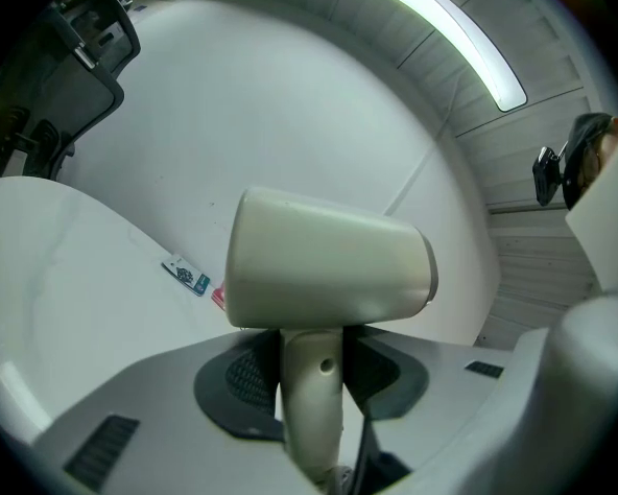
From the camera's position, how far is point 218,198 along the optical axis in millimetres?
495

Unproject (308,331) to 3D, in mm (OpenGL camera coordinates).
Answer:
(0, -49, -85)

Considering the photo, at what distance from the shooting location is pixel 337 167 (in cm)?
59.9

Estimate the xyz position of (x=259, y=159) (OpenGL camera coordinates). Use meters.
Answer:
(-0.182, 0.327, -0.523)

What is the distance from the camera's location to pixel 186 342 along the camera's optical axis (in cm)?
24.1

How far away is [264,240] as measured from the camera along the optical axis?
0.070 m

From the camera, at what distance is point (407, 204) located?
2.296 ft

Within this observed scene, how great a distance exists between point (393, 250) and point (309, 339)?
71mm

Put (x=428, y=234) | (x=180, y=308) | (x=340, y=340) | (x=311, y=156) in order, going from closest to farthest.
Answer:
(x=340, y=340)
(x=180, y=308)
(x=311, y=156)
(x=428, y=234)

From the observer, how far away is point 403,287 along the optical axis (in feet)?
0.284

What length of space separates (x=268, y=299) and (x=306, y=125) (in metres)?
0.721

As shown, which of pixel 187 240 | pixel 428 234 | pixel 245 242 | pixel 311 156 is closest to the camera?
pixel 245 242

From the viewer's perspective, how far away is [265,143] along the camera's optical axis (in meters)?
0.525

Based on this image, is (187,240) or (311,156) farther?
(311,156)

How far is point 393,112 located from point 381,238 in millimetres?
1057

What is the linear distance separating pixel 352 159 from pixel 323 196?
22.8cm

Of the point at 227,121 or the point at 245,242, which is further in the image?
the point at 227,121

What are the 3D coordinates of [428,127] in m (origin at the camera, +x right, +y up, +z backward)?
(0.801, 0.798, -0.752)

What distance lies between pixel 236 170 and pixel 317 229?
0.571 metres

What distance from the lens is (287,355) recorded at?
3.22 inches

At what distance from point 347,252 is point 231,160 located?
0.609m

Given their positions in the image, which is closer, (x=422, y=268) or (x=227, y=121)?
(x=422, y=268)

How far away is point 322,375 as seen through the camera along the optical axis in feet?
0.268
